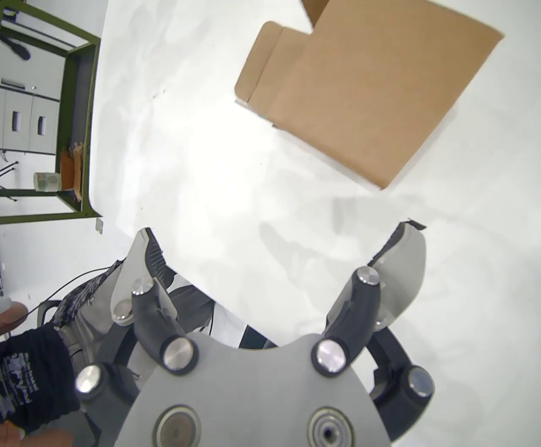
### So which is further, the worktop seen at (203, 178) or the spot at (391, 202)?
worktop seen at (203, 178)

### distance camera the spot at (202, 119)
(Unit: millimeters) A rough figure will do. Digits only.
255

### How far does the spot at (101, 182) lie from the point of view of this shot? (Unit: millimeters) A rough figure will do. Digits only.
398

